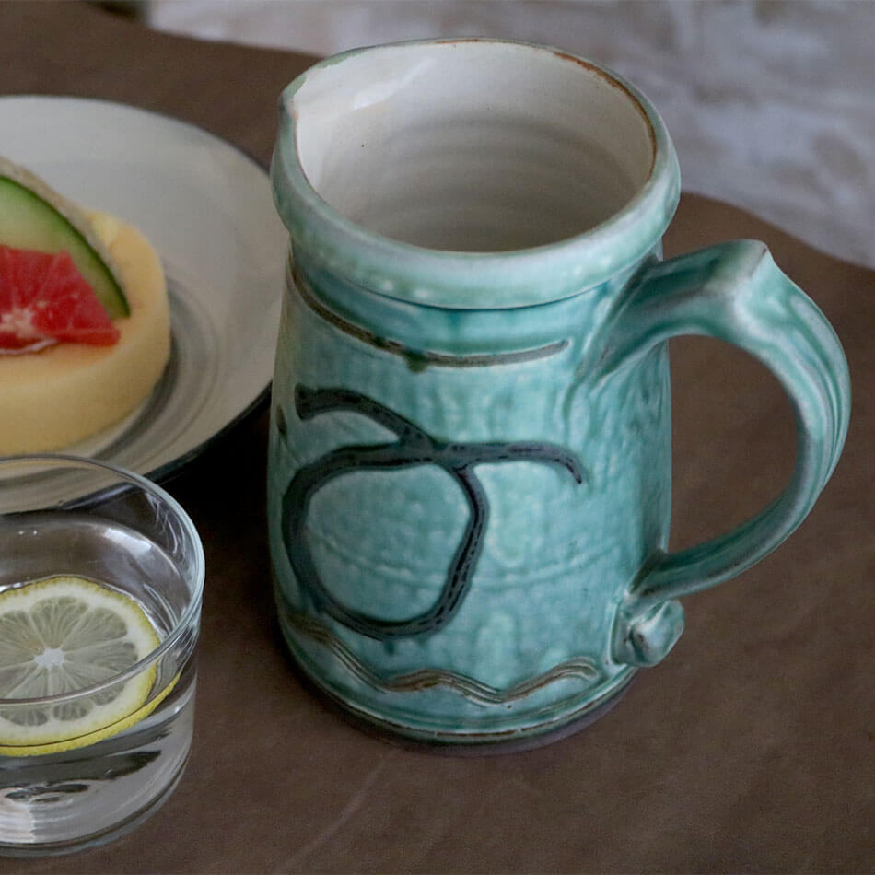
(1) Give your best guess for how wide the turquoise glazed pitcher at [501, 388] is. I need it in millimeters. No need to be exact. Spell it out.
Solution: one hundred fifty-four millimetres
(2) How long is the pitcher handle in actual size? I need it in millimeters. No need to be exact. Spell it out.
Solution: one hundred eight millimetres
(3) the depth at the pitcher handle? I need it in millimeters. No need to be exact. Spell it out.
Solution: four hundred sixty millimetres
(4) Please estimate the real-world length of the pitcher rim at [475, 266], taking its longest visible dimension. I need it in millimeters. No need to be exact. Spell it out.
Solution: ninety-five millimetres
